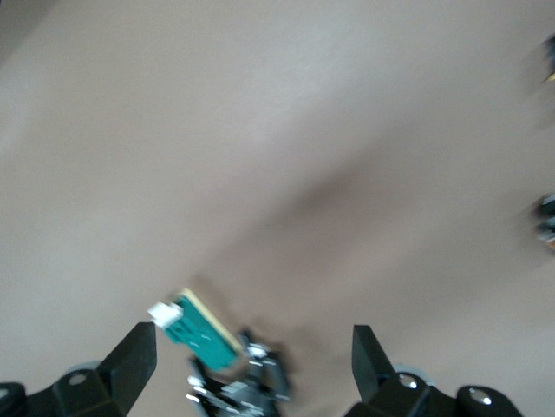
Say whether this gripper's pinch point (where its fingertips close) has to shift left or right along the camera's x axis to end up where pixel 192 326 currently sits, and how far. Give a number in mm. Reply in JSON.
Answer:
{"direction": "left", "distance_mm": 105}

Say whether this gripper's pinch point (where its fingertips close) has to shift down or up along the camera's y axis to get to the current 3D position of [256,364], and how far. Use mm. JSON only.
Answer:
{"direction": "down", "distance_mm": 157}

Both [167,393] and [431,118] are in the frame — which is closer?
[431,118]

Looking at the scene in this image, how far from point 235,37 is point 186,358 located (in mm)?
447

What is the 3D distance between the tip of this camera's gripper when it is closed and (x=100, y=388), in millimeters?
75

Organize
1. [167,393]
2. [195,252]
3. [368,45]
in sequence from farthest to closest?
1. [167,393]
2. [195,252]
3. [368,45]

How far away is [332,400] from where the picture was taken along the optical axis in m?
0.501

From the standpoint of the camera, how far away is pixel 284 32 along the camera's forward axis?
1.216 ft

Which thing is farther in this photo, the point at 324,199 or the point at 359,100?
the point at 324,199

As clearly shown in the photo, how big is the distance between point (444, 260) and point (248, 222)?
0.837 feet

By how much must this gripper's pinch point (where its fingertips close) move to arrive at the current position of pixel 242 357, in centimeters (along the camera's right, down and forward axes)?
(-4.5, 15.8, 33.1)

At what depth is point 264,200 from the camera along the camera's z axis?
1.398 feet

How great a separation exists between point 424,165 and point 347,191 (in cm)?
9.5

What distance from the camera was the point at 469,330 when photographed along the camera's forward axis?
1.473 ft

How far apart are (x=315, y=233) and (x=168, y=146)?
21.5cm

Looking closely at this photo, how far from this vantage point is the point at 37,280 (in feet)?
1.613

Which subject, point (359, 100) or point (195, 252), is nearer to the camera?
point (359, 100)

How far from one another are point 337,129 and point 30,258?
469 mm

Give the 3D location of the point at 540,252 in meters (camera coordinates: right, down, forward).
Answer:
(0.323, 0.053, 0.411)

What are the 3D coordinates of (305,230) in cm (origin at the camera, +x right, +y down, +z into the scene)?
(3.3, 2.7, 43.2)

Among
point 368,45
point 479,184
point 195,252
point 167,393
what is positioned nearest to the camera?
point 368,45

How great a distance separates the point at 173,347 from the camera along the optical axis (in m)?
0.502

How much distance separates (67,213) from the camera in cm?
45.7

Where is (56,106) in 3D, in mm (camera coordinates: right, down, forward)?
(-280, -130, 418)

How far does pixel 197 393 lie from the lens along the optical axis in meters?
0.484

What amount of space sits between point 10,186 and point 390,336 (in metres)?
0.561

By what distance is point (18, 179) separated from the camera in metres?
0.450
